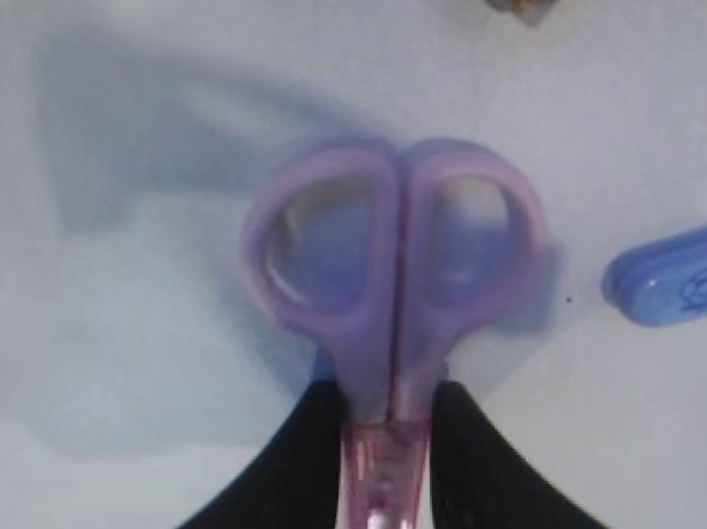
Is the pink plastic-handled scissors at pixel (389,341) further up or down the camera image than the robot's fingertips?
Up
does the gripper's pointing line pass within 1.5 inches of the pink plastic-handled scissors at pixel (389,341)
Yes
